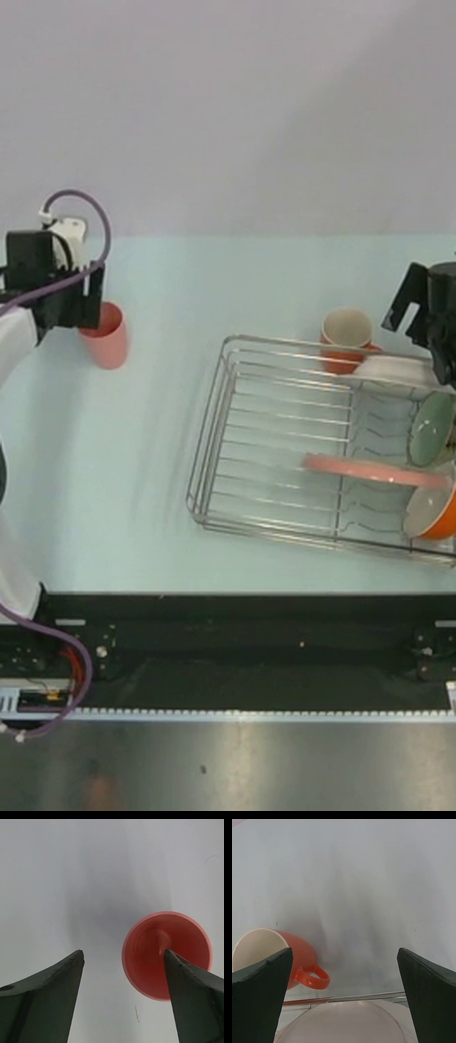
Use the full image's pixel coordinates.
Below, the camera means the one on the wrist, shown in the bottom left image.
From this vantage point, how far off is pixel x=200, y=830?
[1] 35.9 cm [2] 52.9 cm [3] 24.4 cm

[3]

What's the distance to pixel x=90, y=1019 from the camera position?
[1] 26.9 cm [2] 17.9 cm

[1]

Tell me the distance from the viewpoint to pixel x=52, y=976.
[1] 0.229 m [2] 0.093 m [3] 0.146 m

[2]

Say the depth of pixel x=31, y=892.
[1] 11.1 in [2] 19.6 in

[1]

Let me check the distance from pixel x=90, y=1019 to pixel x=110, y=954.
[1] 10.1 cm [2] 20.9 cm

[1]

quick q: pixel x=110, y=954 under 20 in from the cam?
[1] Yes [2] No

[1]

